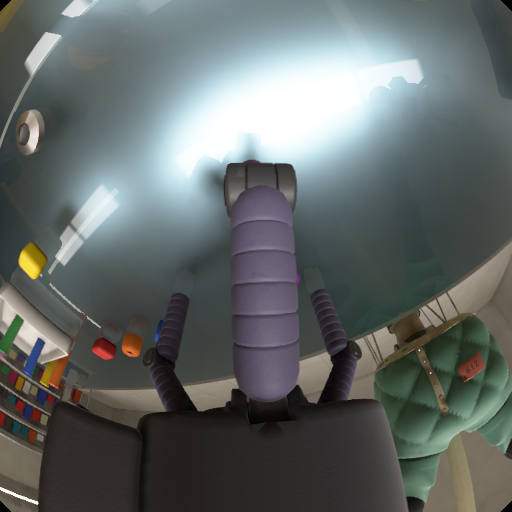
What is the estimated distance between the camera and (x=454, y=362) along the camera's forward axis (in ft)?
0.91

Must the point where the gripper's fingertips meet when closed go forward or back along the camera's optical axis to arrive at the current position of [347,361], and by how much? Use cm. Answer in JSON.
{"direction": "back", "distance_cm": 3.0}

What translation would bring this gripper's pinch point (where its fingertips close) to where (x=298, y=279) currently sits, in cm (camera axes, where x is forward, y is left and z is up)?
(-1.4, -2.7, -0.8)

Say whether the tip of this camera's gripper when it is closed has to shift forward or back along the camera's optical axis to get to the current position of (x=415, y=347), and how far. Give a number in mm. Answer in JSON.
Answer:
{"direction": "forward", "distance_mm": 232}

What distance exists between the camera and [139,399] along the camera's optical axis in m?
3.26

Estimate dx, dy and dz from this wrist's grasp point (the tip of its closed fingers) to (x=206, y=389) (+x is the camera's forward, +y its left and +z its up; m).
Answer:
(2.438, 0.699, -1.889)

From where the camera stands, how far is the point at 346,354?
10.7 cm

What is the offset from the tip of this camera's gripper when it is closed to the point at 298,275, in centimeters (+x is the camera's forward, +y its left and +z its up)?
(-1.3, -2.7, -0.5)

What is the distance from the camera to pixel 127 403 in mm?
3718

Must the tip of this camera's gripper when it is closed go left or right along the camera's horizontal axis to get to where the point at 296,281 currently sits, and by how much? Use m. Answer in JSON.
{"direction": "right", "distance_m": 0.026}

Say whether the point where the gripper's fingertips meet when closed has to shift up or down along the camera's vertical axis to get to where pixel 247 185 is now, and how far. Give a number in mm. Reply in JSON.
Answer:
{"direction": "up", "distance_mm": 21}

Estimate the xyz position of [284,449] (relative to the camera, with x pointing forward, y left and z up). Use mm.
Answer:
(26, -5, -33)

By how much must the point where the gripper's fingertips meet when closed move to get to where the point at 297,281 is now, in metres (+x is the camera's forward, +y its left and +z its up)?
(-0.014, -0.027, -0.009)

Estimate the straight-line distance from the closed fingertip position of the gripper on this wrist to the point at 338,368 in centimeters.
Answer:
7.9

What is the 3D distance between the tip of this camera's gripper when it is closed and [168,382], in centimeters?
8.2

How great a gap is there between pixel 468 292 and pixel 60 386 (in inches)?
288.73

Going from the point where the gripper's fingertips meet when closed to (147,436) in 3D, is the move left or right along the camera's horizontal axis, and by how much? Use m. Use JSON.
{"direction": "left", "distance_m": 0.021}

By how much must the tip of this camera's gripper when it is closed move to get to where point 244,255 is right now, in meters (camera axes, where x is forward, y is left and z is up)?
(-0.091, -0.001, 0.006)
